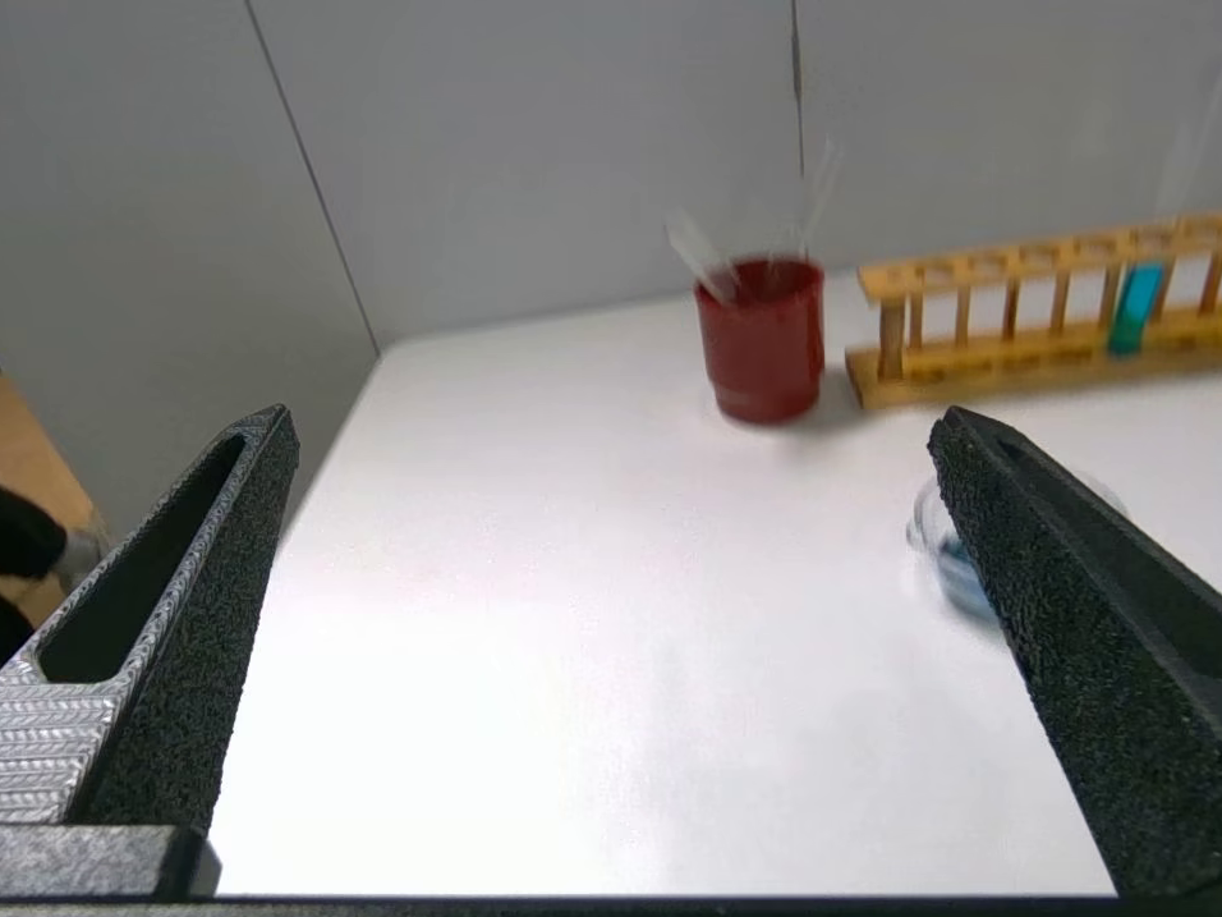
Quick check: width of the red cup @ [759, 330], in mm?
=> The red cup @ [759, 330]: about 74 millimeters.
The red cup @ [759, 330] — depth, in mm?
=> Depth: 506 millimeters.
Depth of the blue tube @ [1147, 273] from the viewer, in mm?
=> I'd say 475 millimeters.
